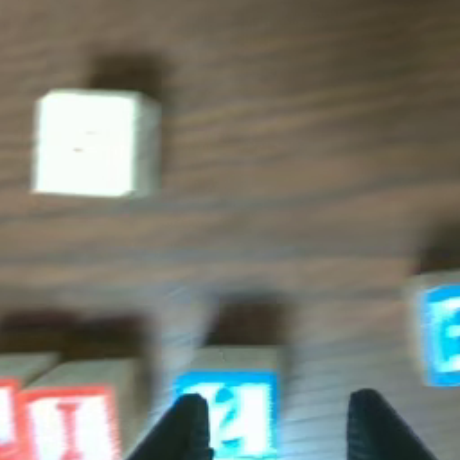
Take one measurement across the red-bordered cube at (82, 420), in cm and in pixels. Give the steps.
Real size ≈ 3.9 cm
Opposite edges: (26, 426), (143, 415)
Size in pixels = √((143 - 26)² + (426 - 415)²) = 118 px
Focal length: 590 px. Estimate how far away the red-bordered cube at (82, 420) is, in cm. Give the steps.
Depth = focal length · real size / size in pixels = 590 · 3.9 / 118 = 19.5 cm
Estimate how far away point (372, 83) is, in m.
0.20
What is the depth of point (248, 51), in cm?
20.6
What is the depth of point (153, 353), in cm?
21.2
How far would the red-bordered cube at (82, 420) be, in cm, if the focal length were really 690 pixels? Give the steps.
Depth = focal length · real size / size in pixels = 690 · 3.9 / 118 = 22.8 cm
